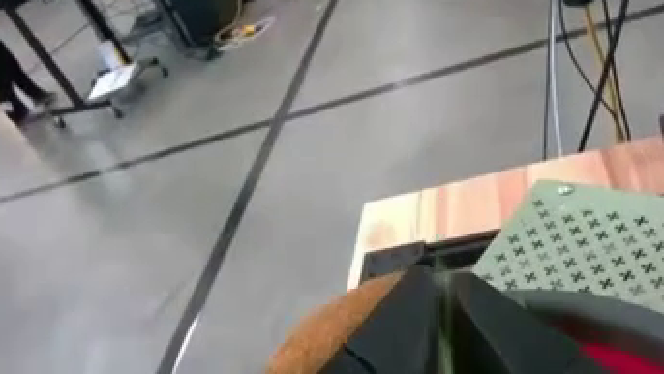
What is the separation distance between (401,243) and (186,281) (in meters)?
1.86

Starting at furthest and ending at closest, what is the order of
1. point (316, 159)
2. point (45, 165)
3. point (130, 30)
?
point (130, 30), point (45, 165), point (316, 159)

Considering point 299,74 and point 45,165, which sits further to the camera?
point 45,165

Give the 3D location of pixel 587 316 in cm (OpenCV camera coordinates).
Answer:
(8.6, 4.4, 20.5)

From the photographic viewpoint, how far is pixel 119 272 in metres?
2.59

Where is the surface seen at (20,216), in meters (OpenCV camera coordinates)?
(-1.639, 0.153, 3.442)

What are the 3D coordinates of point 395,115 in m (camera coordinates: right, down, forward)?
(0.279, -0.308, 2.690)

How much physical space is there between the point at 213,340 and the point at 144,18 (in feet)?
10.74

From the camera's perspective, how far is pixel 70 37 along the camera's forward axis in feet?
16.00

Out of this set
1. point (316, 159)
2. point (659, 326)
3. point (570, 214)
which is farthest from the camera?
point (316, 159)

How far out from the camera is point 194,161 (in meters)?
3.11

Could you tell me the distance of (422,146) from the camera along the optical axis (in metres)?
2.41

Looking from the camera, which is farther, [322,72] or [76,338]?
[322,72]

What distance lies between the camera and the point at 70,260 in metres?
2.83

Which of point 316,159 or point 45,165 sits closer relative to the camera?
point 316,159

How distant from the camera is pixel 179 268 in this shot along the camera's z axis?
7.997ft

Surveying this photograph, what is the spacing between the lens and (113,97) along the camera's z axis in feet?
13.33

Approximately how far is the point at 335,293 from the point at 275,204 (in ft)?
2.15

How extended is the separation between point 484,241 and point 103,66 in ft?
14.37

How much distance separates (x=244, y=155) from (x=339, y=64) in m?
0.78

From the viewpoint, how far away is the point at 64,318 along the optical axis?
248.2cm

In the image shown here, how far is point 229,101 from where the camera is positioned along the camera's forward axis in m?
3.55

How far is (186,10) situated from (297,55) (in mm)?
1019
